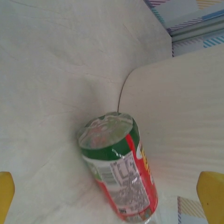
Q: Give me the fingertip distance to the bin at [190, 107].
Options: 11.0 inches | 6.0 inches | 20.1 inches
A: 6.0 inches
